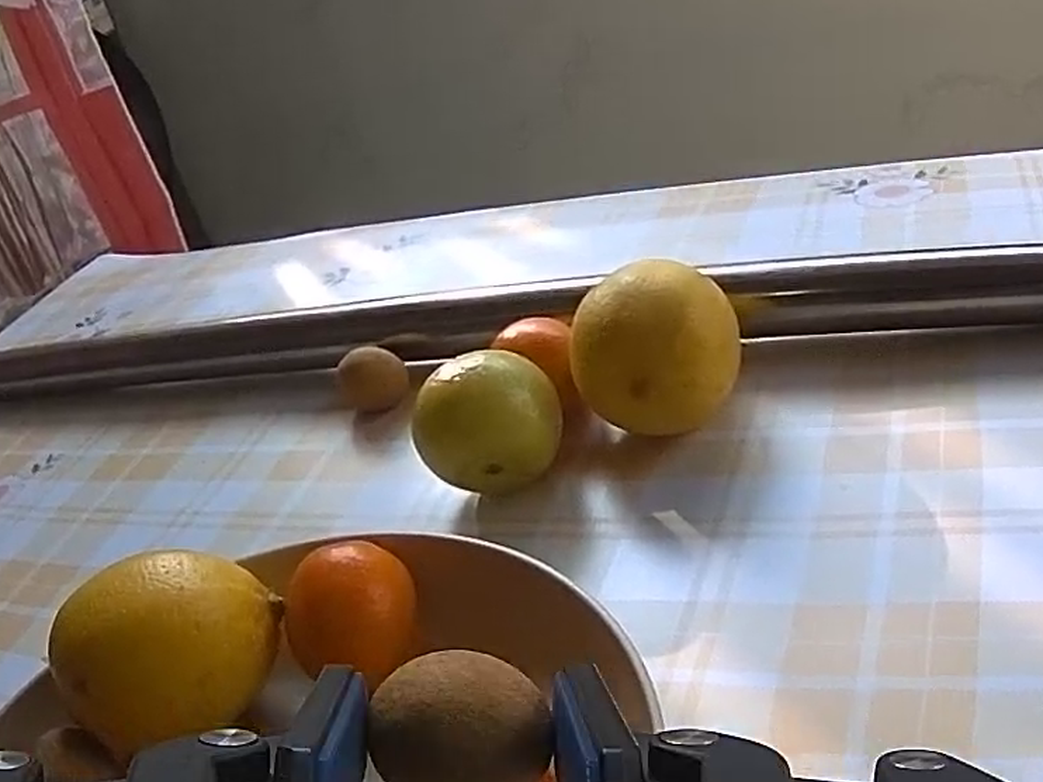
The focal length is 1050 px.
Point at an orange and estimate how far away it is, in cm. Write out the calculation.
Pixel: (347, 595)
Opposite edges: (284, 616), (415, 616)
Size in the image = 415 - 284 = 131 px
True size ≈ 3.5 cm
Depth = focal length × true size / size in the image = 1050 × 3.5 / 131 = 28.1 cm
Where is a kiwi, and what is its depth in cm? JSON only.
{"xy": [456, 723], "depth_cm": 13.1}
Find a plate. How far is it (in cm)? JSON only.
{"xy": [495, 602], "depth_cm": 27.3}
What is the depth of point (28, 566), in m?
0.409
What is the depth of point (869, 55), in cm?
130.4
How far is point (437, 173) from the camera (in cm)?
168.7
